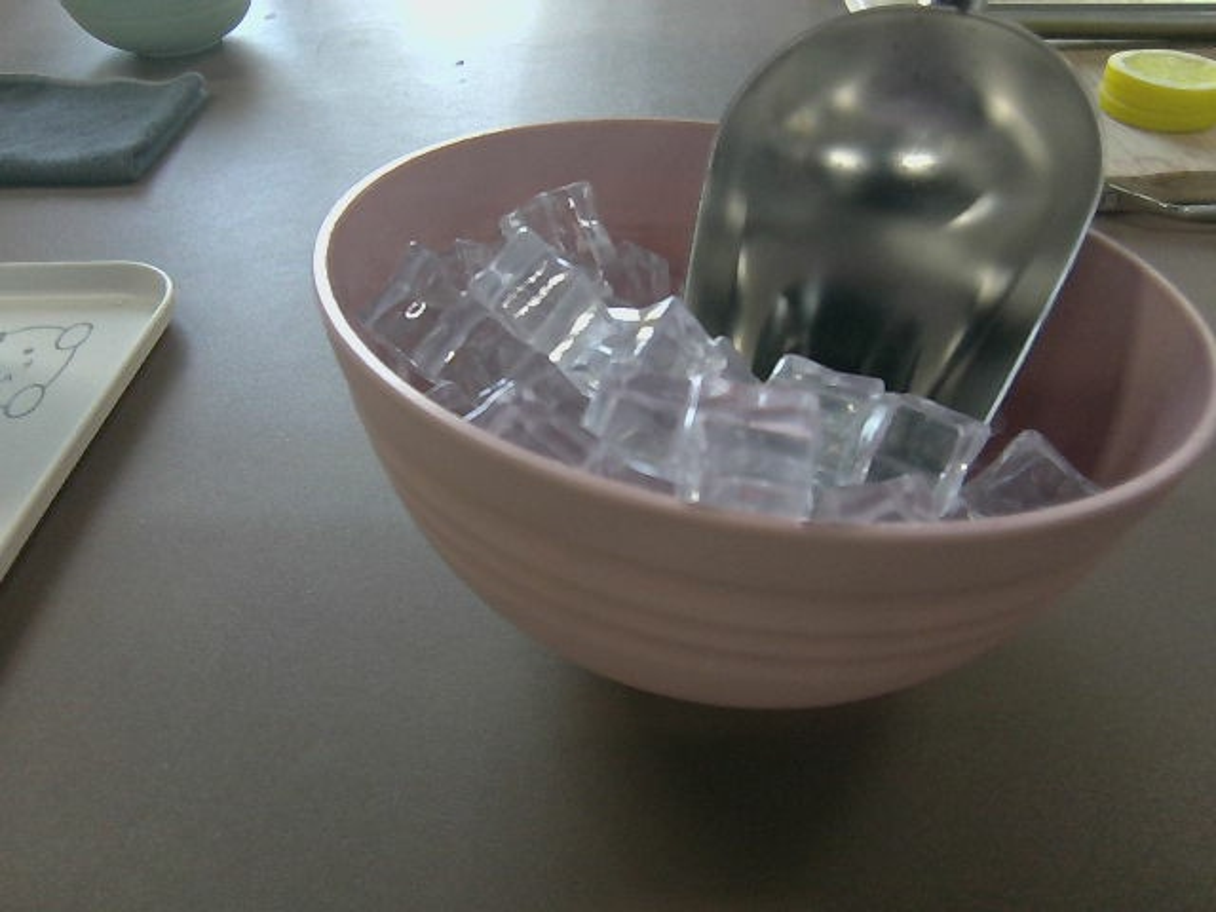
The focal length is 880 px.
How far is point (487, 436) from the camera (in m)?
0.142
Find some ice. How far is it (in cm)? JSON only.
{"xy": [1028, 464], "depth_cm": 19.5}
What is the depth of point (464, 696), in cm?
24.0
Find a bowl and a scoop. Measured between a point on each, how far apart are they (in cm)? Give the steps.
Bowl: pixel (141, 37), depth ≈ 58.4 cm
Scoop: pixel (905, 175), depth ≈ 21.1 cm
Gap across the image ≈ 43.7 cm
Depth gap = 58.4 - 21.1 = 37.3 cm
Total distance = sqrt(gap across the image^2 + depth gap^2) = sqrt(43.7^2 + 37.3^2) = 57.5 cm
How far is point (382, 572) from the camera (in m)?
0.272
